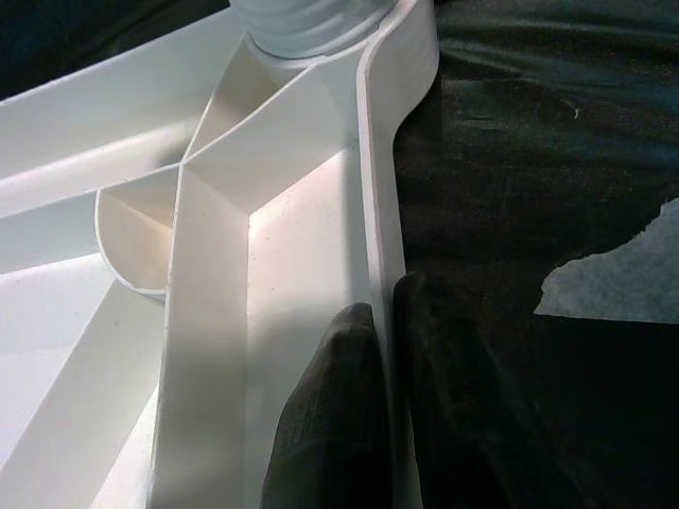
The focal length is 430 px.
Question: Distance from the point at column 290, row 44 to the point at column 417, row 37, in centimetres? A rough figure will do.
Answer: Roughly 4 cm.

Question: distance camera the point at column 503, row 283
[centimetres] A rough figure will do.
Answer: Approximately 11 cm.

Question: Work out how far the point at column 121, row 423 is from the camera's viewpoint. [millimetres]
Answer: I'd say 135 mm.

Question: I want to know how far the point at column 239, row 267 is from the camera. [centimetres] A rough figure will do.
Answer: Its depth is about 14 cm.

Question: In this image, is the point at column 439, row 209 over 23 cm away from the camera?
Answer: no

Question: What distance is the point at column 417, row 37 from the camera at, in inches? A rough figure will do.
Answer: Looks like 5 in.

